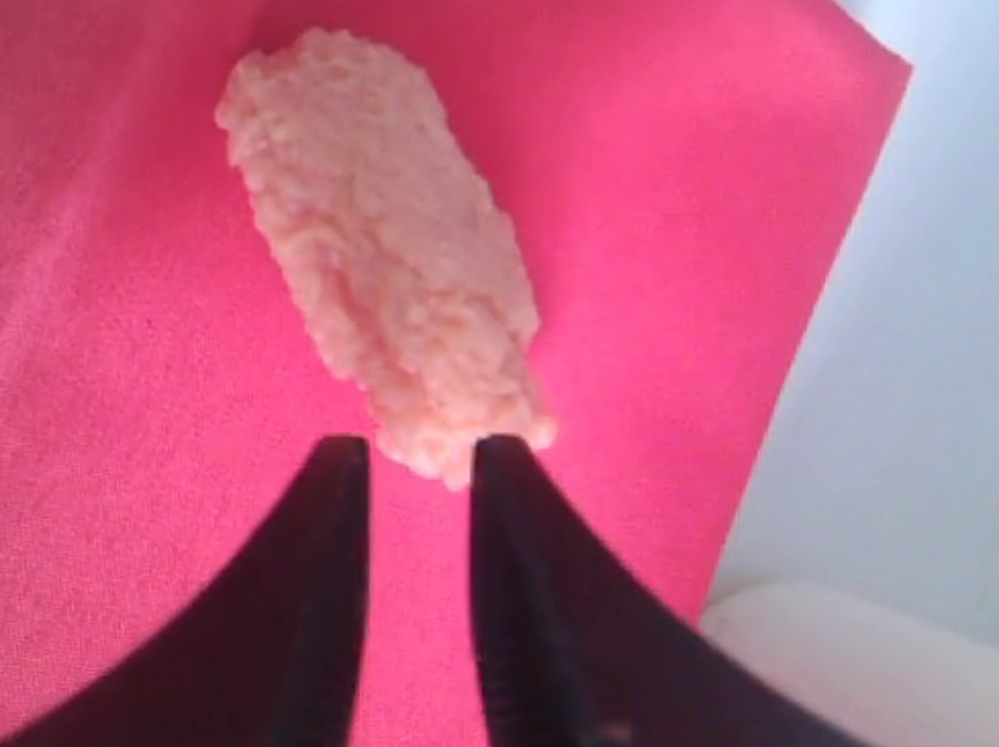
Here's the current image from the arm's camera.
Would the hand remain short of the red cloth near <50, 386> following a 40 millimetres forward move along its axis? no
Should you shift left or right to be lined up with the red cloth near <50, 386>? Easy: left.
